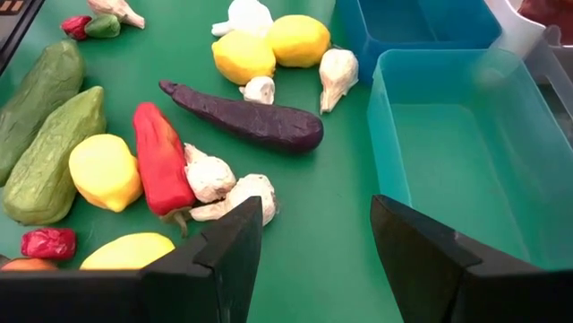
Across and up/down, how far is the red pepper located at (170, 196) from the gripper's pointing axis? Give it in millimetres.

100 mm to the left, then 48 mm down.

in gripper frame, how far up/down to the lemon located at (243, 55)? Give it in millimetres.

54 mm up.

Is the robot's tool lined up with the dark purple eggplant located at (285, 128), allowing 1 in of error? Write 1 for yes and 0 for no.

1

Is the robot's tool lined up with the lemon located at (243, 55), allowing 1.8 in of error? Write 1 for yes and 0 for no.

0

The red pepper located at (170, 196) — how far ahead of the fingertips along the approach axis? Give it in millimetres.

104 mm forward.

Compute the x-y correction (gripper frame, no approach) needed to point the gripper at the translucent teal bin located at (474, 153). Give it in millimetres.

170 mm to the right, then 34 mm down.

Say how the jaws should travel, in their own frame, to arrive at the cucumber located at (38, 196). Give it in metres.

0.197 m to the left, then 0.045 m down, then 0.098 m forward.

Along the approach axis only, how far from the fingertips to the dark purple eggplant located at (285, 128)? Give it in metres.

0.151 m forward.

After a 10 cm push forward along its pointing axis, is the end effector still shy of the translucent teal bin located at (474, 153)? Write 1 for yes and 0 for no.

1

